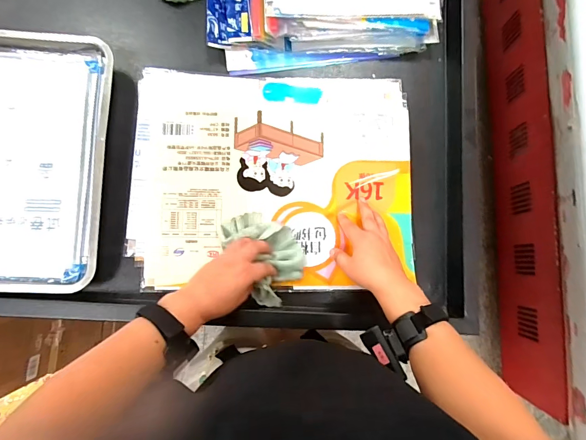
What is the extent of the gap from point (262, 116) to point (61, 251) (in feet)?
1.214

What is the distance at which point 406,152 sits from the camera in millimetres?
589

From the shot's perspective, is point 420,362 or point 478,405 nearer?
point 478,405

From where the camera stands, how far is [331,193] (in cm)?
58.3

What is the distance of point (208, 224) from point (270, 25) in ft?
1.086

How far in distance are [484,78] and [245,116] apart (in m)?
1.209

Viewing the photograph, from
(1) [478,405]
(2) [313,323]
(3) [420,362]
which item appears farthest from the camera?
(2) [313,323]

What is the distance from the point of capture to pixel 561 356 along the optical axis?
982mm

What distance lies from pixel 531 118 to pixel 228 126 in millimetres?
1028

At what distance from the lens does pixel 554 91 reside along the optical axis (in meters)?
0.878

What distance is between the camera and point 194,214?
1.862 feet

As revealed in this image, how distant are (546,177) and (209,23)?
98.9 centimetres

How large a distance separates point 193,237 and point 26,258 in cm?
24.4

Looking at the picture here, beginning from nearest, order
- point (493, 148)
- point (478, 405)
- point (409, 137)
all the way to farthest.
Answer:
point (478, 405) < point (409, 137) < point (493, 148)

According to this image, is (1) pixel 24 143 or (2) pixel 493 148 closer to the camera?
(1) pixel 24 143

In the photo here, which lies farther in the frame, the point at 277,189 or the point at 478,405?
the point at 277,189

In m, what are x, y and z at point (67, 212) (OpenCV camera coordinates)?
(-0.338, -0.011, 0.533)

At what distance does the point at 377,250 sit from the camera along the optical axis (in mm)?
490

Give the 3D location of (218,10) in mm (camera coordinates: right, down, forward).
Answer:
(-122, -342, 578)

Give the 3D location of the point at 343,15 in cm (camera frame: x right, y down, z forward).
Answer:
(8.1, -33.2, 57.8)

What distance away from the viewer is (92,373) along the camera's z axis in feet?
1.084

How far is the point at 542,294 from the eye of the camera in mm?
1060

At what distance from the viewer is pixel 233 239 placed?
1.779 ft
